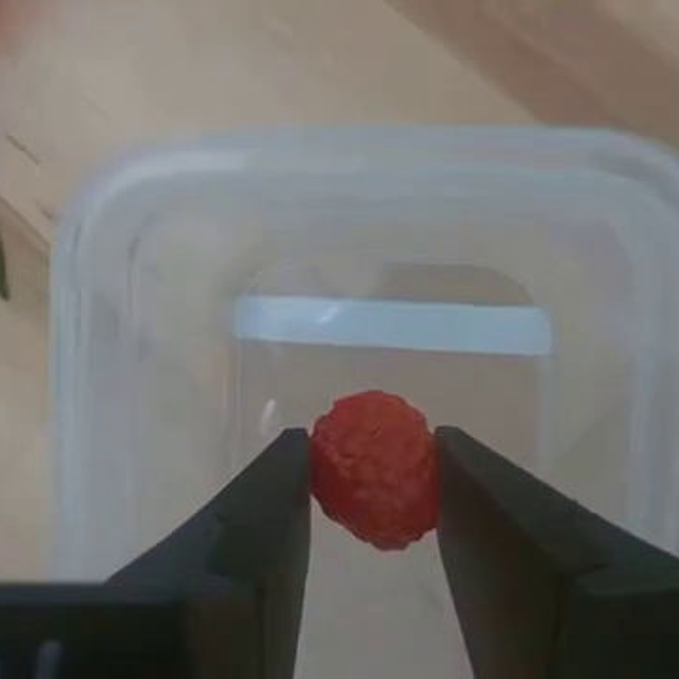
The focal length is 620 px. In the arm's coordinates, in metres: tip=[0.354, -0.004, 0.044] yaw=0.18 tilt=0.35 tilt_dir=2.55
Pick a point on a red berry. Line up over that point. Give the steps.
Red berry: pixel (374, 468)
Where the gripper would land: (377, 448)
Offset right in the picture ≈ 0.001 m
Offset up in the picture ≈ 0.000 m
Picture right, in the arm's axes = (cos(yaw), sin(yaw)) = (cos(0.18), sin(0.18)) = (0.984, 0.179)
Picture up, in the arm's axes = (-sin(yaw), cos(yaw)) = (-0.179, 0.984)
Move = offset right × picture right + offset up × picture up = 0.001 × (0.984, 0.179) + 0.000 × (-0.179, 0.984) = (0.001, 0.000) m
Target = tip + move = (0.354, -0.004) + (0.001, 0.000) = (0.355, -0.004) m
Length of the move = √(0.001² + 0.000²) = 0.001 m
Lined up to begin with (within 0.02 m)? 0.001 < 0.02, so yes
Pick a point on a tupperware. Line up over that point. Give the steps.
Tupperware: pixel (398, 340)
Where the gripper would land: (377, 448)
Offset right in the picture ≈ -0.004 m
Offset up in the picture ≈ 0.013 m
Picture right, in the arm's axes = (cos(yaw), sin(yaw)) = (cos(0.18), sin(0.18)) = (0.984, 0.179)
Picture up, in the arm's axes = (-sin(yaw), cos(yaw)) = (-0.179, 0.984)
Move = offset right × picture right + offset up × picture up = -0.004 × (0.984, 0.179) + 0.013 × (-0.179, 0.984) = (-0.006, 0.012) m
Target = tip + move = (0.354, -0.004) + (-0.006, 0.012) = (0.348, 0.008) m
Length of the move = √((-0.006)² + 0.012²) = 0.013 m
Lined up to begin with (within 0.02 m)? 0.013 < 0.02, so yes
